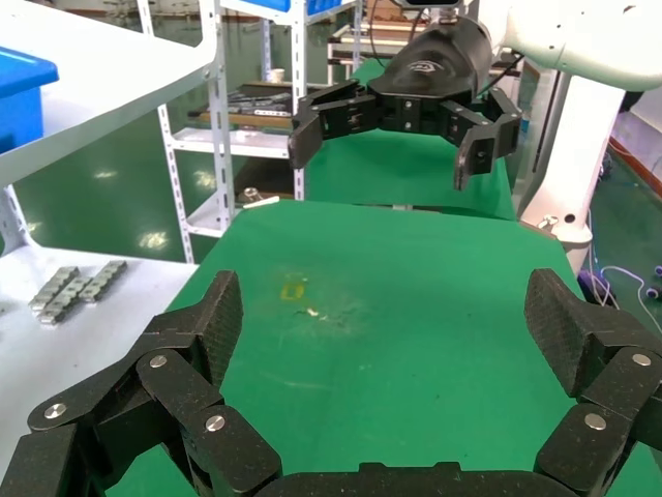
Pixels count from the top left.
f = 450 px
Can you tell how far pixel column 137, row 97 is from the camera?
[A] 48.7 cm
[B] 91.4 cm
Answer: [A] 48.7 cm
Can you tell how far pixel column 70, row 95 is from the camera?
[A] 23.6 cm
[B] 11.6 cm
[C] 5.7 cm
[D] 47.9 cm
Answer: [D] 47.9 cm
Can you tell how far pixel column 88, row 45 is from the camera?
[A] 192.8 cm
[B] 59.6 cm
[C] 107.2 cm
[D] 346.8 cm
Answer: [B] 59.6 cm
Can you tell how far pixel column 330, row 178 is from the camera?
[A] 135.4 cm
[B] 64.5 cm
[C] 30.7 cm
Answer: [A] 135.4 cm
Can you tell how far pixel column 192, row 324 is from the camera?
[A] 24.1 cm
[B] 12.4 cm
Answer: [B] 12.4 cm
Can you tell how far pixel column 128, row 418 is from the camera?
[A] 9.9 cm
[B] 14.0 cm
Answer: [A] 9.9 cm
